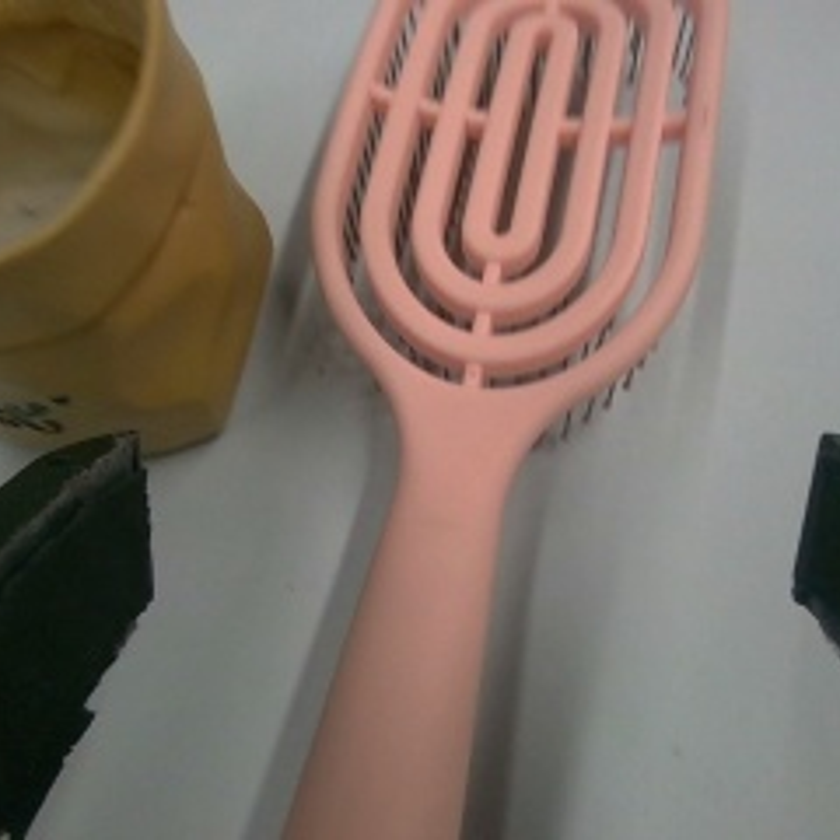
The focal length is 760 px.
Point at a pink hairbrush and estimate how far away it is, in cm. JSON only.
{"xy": [523, 103], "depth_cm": 15.7}
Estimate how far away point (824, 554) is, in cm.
8.7
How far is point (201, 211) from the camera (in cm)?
12.6
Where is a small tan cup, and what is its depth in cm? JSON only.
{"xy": [68, 341], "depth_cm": 11.5}
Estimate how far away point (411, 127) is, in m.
0.151
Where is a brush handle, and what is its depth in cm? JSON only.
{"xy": [383, 789], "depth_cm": 11.2}
